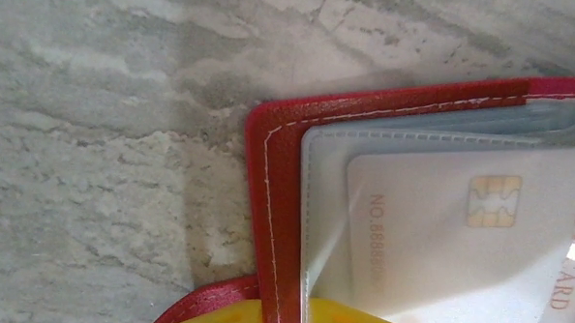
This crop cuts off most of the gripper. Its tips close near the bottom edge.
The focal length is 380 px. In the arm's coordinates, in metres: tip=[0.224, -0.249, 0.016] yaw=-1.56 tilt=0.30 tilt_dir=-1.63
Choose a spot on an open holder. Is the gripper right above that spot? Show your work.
Open holder: pixel (277, 196)
Spot straight below the gripper: (285, 320)
Error right in the picture ≈ -0.001 m
Error up in the picture ≈ 0.034 m
Picture right, in the arm's axes = (cos(yaw), sin(yaw)) = (cos(-1.56), sin(-1.56)) = (0.011, -1.000)
Picture up, in the arm's axes = (-sin(yaw), cos(yaw)) = (1.000, 0.011)
Move = error right × picture right + error up × picture up = -0.001 × (0.011, -1.000) + 0.034 × (1.000, 0.011) = (0.034, 0.001) m
Goal = tip + move = (0.224, -0.249) + (0.034, 0.001) = (0.258, -0.248) m
Length of the move = √(0.034² + 0.001²) = 0.034 m
Lined up (within 0.02 m)? 0.034 ≥ 0.02, so no
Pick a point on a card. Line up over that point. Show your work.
Card: pixel (430, 235)
Spot straight below the gripper: (285, 320)
Error right in the picture ≈ 0.033 m
Error up in the picture ≈ 0.022 m
Picture right, in the arm's axes = (cos(yaw), sin(yaw)) = (cos(-1.56), sin(-1.56)) = (0.011, -1.000)
Picture up, in the arm's axes = (-sin(yaw), cos(yaw)) = (1.000, 0.011)
Move = error right × picture right + error up × picture up = 0.033 × (0.011, -1.000) + 0.022 × (1.000, 0.011) = (0.022, -0.033) m
Goal = tip + move = (0.224, -0.249) + (0.022, -0.033) = (0.246, -0.282) m
Length of the move = √(0.022² + (-0.033)²) = 0.040 m
Lined up before the move (within 0.02 m)? 0.040 ≥ 0.02, so no
